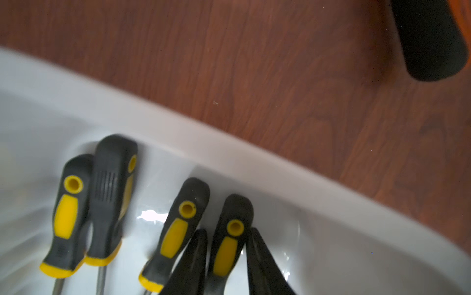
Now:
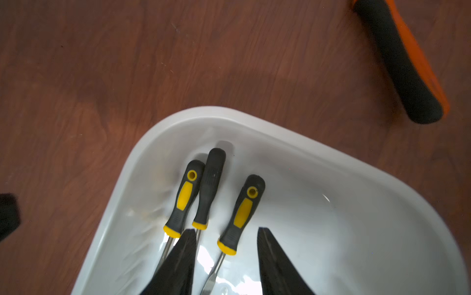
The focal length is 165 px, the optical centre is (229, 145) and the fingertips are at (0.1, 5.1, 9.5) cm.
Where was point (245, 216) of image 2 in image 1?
[178, 242]
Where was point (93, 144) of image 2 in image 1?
out of view
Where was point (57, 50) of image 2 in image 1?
out of view
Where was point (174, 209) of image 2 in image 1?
[54, 238]
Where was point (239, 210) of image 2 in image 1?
[167, 235]
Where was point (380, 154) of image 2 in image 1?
[362, 128]
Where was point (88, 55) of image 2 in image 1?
out of view
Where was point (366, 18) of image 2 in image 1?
out of view
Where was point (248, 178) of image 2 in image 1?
[184, 185]
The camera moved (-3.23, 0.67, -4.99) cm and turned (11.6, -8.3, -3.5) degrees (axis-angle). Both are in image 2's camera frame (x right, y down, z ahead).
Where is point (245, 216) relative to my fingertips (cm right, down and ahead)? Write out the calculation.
Match in image 1: (178, 242)
Lens distortion: small
Corrected for the turn = (178, 242) rotated by (-11.6, 8.3, 3.5) degrees = (190, 285)
Parallax in y = 285 - 216 = 69 px
Pixels from centre = 285 - 145 = 140 px
Depth = (focal length * move down - pixels from centre * move ahead) / parallax = (165 * 0.67 - 140 * (-4.99)) / 69 = (110.55 - (-698.6)) / 69 = 809.15 / 69 = 11.7 cm
Right of the camera ≈ 1.1 cm
Down from the camera ≈ 4.6 cm
From the fingertips = (right, down, depth) - fingertips = (1.1, 4.6, 11.7) - (0.1, 5.1, 9.5) = (1.0, -0.5, 2.2) cm
Between the fingers? no
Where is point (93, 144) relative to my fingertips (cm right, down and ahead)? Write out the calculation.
Match in image 1: out of view, so can't triangulate
Depth ≈ 15.7 cm
Right of the camera = (x - centre x) * depth / focal length = (93 - 229) * 15.7 / 165 = -12.9 cm
Down from the camera = (y - centre y) * depth / focal length = (144 - 145) * 15.7 / 165 = -0.1 cm
From the fingertips = (right, down, depth) - fingertips = (-12.9, -0.1, 15.7) - (0.1, 5.1, 9.5) = (-13.0, -5.2, 6.2) cm
Between the fingers? no
